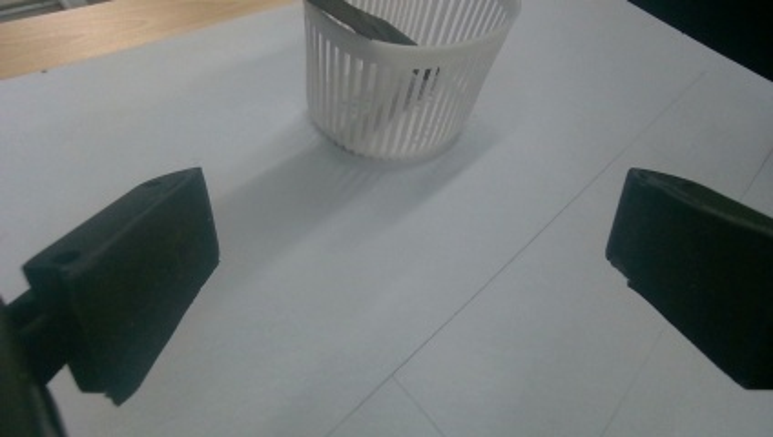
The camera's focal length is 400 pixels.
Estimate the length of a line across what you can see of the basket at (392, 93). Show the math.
Actual size ≈ 11.0 cm
Edges: (307, 79), (484, 79)
Apparent size = 484 − 307 = 177 px
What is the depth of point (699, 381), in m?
0.226
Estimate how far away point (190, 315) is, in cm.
19.5
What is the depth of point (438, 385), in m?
0.199
